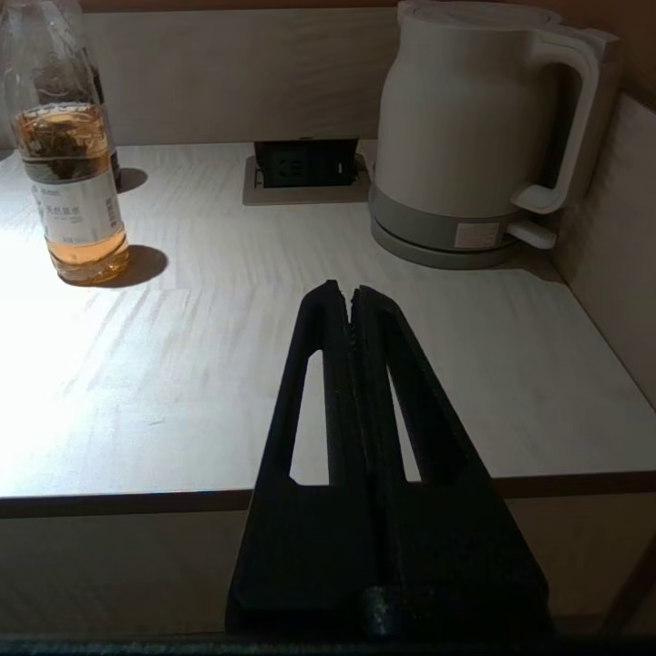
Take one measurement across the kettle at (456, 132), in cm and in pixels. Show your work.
Actual span ≈ 16.7 cm
Edge pixels: (380, 120), (595, 155)
Apparent span = √((595 - 380)² + (155 - 120)²) = 218 px
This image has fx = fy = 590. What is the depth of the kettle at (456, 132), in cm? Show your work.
Distance from the camera = focal length · actual span / apparent span = 590 · 16.7 / 218 = 45.2 cm
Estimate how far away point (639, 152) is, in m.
0.373
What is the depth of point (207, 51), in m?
0.668
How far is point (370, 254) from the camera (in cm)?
51.9
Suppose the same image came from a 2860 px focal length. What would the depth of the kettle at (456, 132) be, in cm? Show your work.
Distance from the camera = focal length · actual span / apparent span = 2860 · 16.7 / 218 = 219.1 cm
